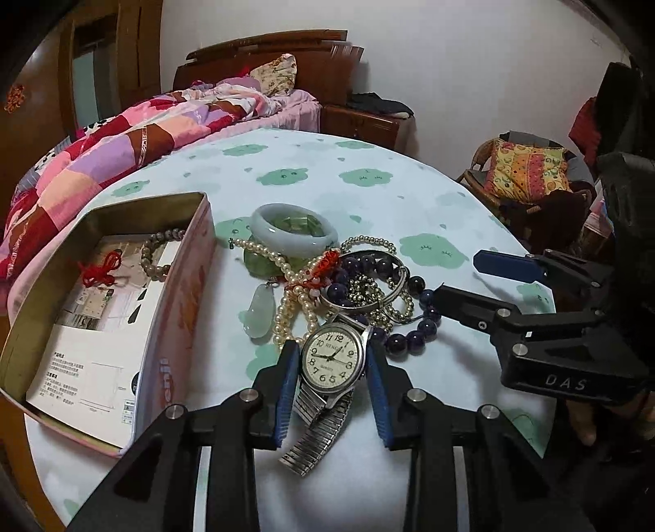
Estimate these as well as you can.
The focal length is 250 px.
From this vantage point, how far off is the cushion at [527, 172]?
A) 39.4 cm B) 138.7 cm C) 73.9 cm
C)
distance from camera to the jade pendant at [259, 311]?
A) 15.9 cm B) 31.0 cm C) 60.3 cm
A)
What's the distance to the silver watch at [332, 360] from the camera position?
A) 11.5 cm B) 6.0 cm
A)
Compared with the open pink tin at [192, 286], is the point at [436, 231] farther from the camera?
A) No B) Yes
B)
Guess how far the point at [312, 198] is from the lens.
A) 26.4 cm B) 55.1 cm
A)
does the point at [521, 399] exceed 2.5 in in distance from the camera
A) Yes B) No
A)
